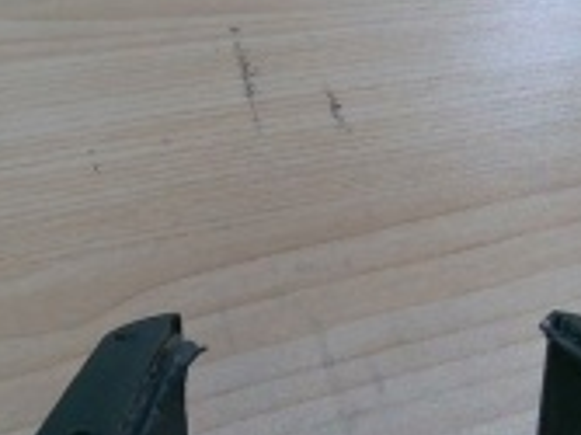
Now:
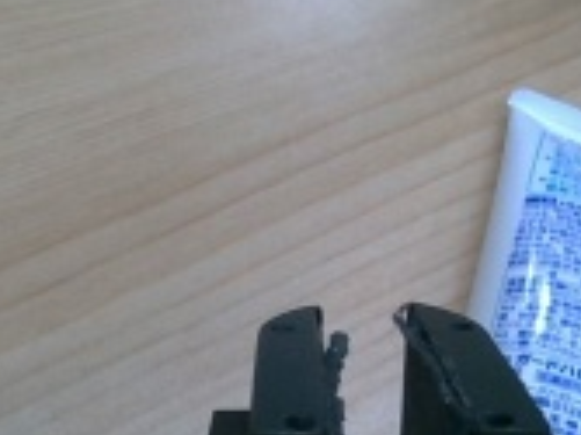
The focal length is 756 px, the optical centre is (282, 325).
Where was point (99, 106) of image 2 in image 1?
[514, 79]
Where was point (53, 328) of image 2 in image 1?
[467, 292]
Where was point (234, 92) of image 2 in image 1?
out of view
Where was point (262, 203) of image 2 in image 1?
out of view
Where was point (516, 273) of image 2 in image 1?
out of view
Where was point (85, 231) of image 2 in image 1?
[500, 200]
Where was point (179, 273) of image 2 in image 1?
out of view
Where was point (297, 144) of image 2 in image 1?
out of view
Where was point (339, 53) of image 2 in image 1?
out of view
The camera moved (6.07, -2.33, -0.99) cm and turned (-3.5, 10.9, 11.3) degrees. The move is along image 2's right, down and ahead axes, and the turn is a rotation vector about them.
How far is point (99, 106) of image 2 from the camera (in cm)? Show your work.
In image 1: (514, 79)
Lens distortion: small
Without the rotation = (514, 79) rotated by (3.5, -10.9, -11.3) degrees = (312, 9)
Shift in x = 312 - 99 = 213 px
Pixels from centre = 312 - 282 = 30 px
Depth = (focal length × move right - pixels from centre × move ahead) / shift = (756 × 6.07 - 30 × (-0.99)) / 213 = (4588.92 - (-29.7)) / 213 = 4618.62 / 213 = 21.7 cm
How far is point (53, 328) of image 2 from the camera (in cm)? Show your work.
In image 1: (467, 292)
Lens distortion: small
Without the rotation = (467, 292) rotated by (3.5, -10.9, -11.3) degrees = (307, 226)
Shift in x = 307 - 53 = 254 px
Pixels from centre = 307 - 282 = 25 px
Depth = (focal length × move right - pixels from centre × move ahead) / shift = (756 × 6.07 - 25 × (-0.99)) / 254 = (4588.92 - (-24.75)) / 254 = 4613.67 / 254 = 18.2 cm
